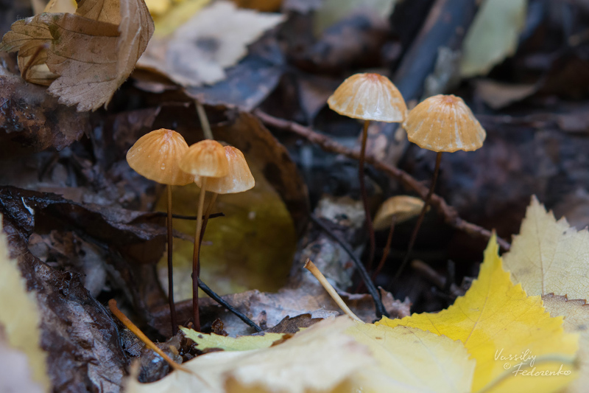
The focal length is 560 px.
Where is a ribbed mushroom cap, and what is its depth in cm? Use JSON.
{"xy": [444, 125], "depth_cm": 11.5}
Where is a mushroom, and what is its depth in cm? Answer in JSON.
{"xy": [162, 171], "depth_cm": 10.1}
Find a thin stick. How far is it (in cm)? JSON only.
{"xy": [386, 169], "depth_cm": 14.6}
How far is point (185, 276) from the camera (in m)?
0.129
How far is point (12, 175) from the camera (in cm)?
11.5
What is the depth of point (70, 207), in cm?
11.5
